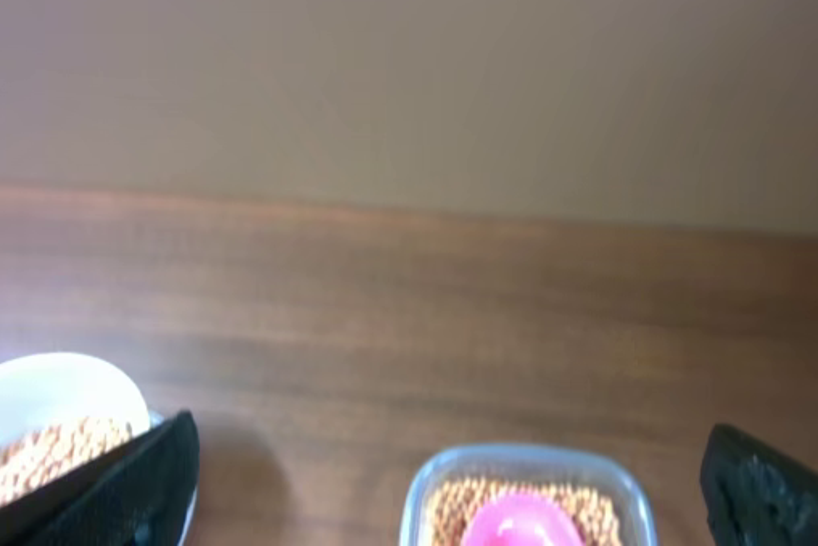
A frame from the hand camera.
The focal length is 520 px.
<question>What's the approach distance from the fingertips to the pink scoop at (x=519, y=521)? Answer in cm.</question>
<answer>17.1 cm</answer>
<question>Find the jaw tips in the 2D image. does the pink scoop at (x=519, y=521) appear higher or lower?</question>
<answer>lower</answer>
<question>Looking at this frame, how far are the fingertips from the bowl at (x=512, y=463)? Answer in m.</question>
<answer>0.289 m</answer>
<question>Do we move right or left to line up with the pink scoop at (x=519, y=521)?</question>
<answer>right</answer>
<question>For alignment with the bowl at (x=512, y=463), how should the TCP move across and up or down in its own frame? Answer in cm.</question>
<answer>4.1 cm to the right, 20.8 cm down</answer>
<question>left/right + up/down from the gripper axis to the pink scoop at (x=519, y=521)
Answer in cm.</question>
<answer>4.4 cm to the right, 23.5 cm down</answer>
